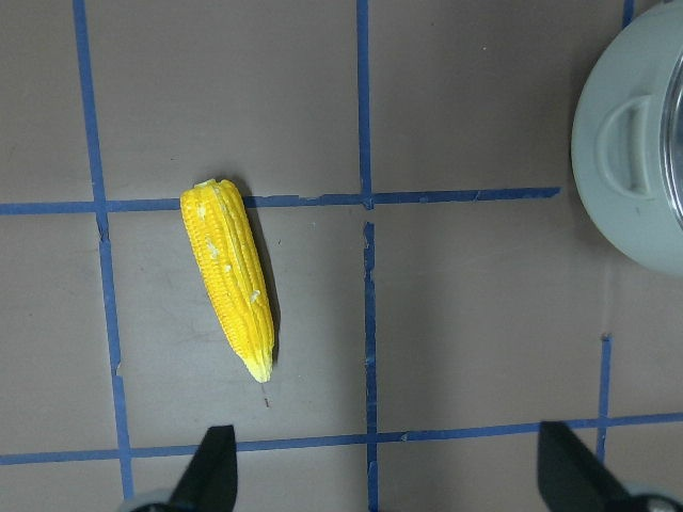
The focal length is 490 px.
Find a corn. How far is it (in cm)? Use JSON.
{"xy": [211, 207], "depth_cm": 40.1}
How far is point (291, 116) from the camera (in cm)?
44.1
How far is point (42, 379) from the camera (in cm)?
46.2
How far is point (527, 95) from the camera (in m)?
0.45
